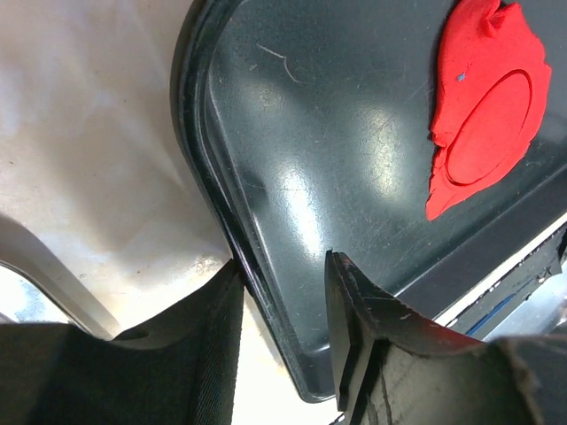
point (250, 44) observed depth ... 110mm
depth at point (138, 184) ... 115mm
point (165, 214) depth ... 125mm
